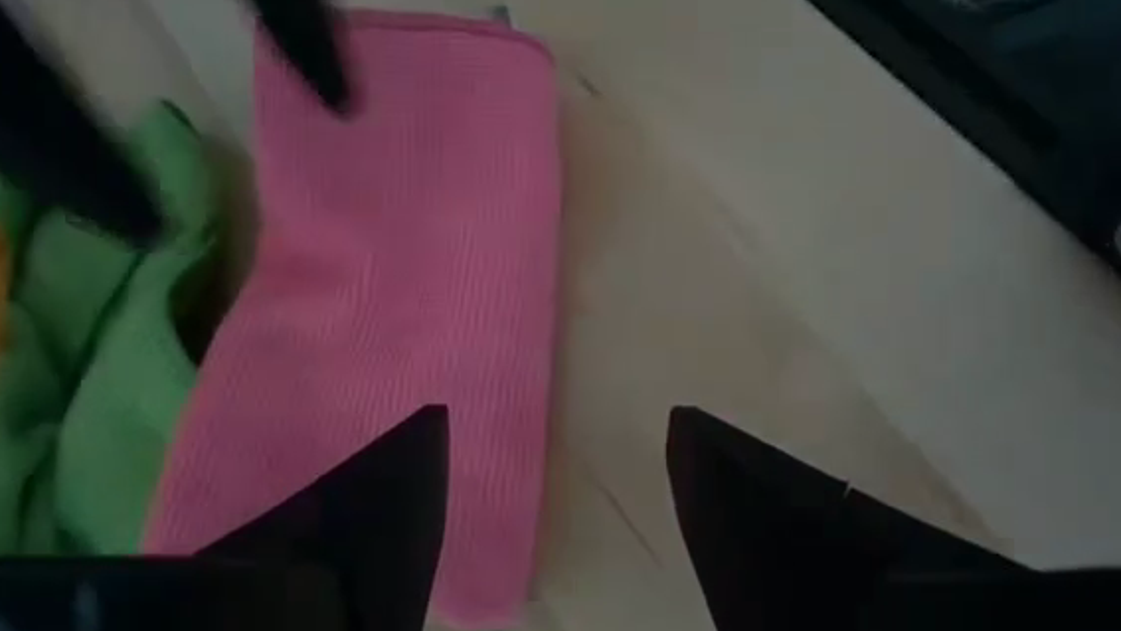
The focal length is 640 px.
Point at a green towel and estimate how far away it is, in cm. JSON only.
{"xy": [48, 442], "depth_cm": 17.3}
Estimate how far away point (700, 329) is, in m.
0.161
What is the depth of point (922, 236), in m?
0.150
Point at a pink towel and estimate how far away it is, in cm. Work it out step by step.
Pixel: (392, 317)
Edges: (252, 274), (553, 342)
Size in the image = sqrt((553 - 252)**2 + (342 - 274)**2) = 309 px
Actual size ~ 7.6 cm
Depth = focal length * actual size / size in the image = 640 * 7.6 / 309 = 15.7 cm
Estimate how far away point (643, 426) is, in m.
0.160
